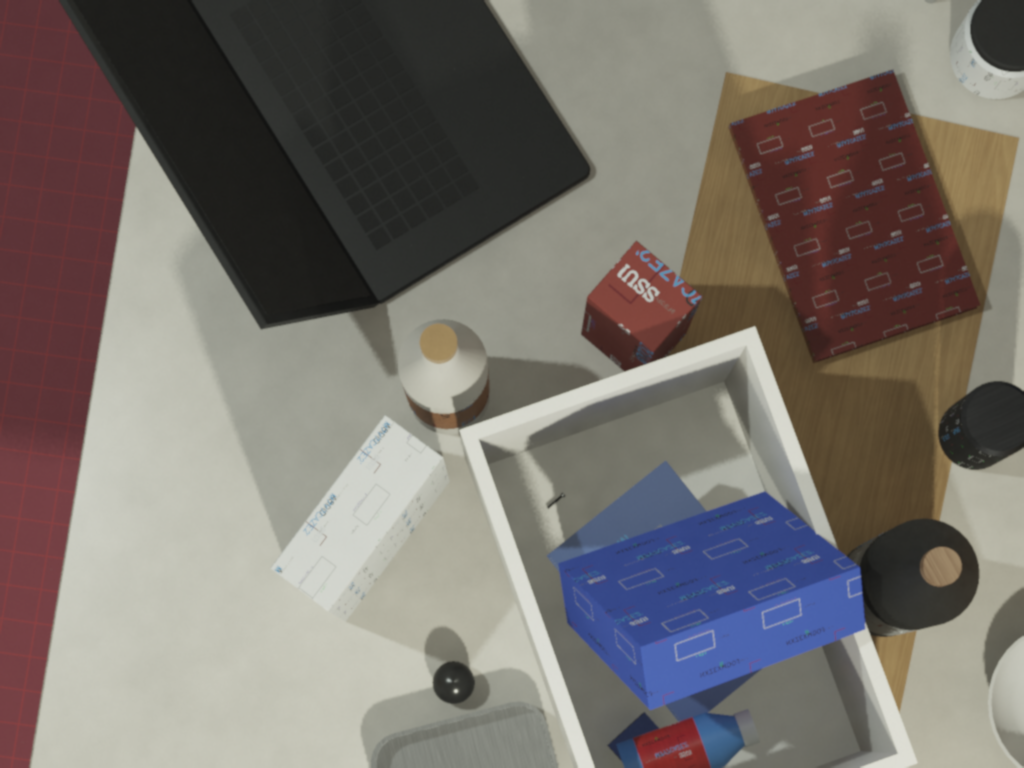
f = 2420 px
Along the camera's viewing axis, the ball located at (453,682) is 7.0 feet out.
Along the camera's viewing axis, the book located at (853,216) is 7.3 feet out.
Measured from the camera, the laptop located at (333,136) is 7.4 feet away.
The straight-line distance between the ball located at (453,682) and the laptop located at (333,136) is 1.7 feet.
